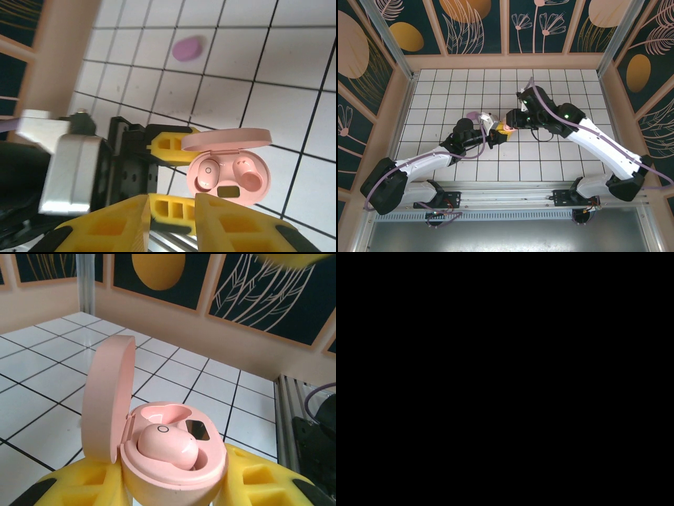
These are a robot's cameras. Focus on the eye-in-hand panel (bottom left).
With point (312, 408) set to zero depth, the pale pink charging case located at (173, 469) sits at -46.3 cm.
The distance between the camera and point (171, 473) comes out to 6.1 cm.
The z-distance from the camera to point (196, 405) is 45.1 cm.
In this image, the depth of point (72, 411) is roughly 37.2 cm.
